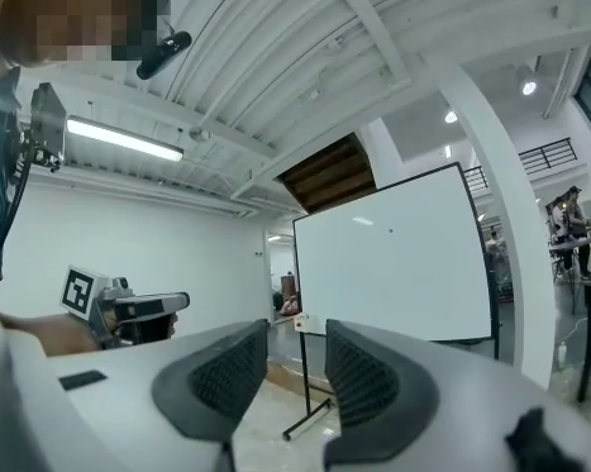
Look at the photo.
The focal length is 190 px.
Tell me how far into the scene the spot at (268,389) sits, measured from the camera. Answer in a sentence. From the viewpoint of this photo, the spot at (268,389) is 1.8m away.
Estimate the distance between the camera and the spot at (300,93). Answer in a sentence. Seen from the camera, the spot at (300,93) lies at a depth of 1.5m.
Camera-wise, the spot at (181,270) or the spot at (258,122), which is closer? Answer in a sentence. Between the spot at (181,270) and the spot at (258,122), the one closer to the camera is the spot at (258,122).
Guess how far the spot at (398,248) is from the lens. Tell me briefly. The spot at (398,248) is at a depth of 1.0m.
